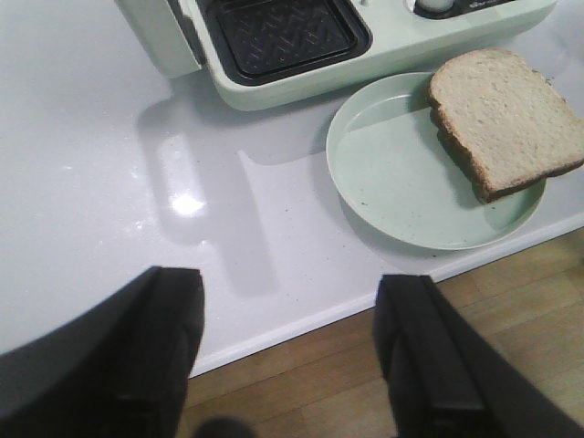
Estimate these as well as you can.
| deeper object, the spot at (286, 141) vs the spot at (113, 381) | the spot at (286, 141) |
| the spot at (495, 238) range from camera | 35.6 centimetres |
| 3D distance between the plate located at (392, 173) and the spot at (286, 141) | 10.3 centimetres |
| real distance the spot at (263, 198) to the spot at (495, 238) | 19.3 centimetres |
